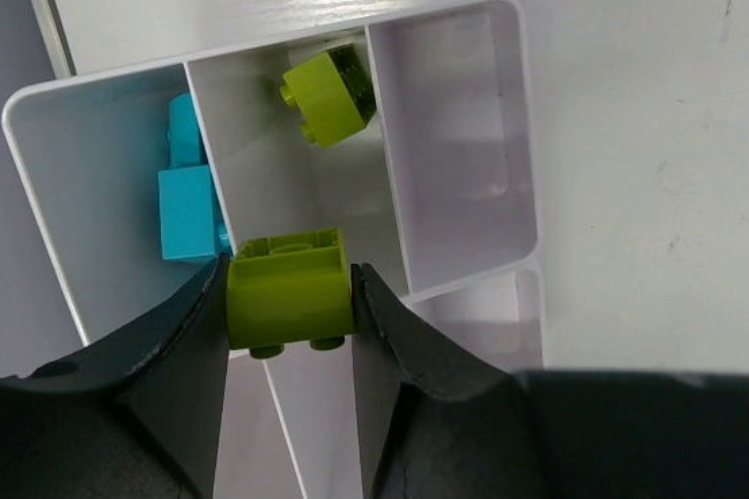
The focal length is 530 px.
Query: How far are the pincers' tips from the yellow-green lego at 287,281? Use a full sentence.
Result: The Euclidean distance from the gripper fingertips to the yellow-green lego at 287,281 is 1.9 cm.
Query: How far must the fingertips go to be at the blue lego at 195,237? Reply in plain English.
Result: Straight-line range from the fingertips to the blue lego at 195,237: 4.9 cm.
